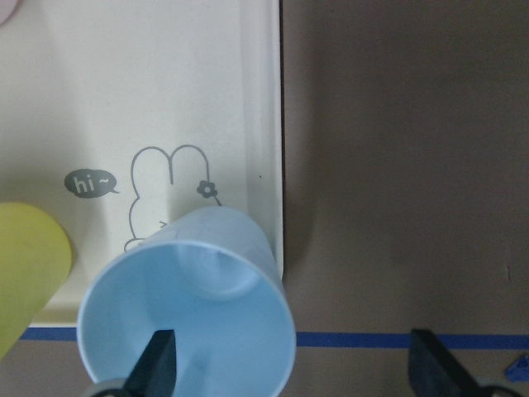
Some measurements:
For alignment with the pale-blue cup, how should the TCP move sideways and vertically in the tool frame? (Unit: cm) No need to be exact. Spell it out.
Left by five centimetres and up by one centimetre.
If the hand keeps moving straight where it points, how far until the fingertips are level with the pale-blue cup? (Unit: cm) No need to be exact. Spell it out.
Six centimetres.
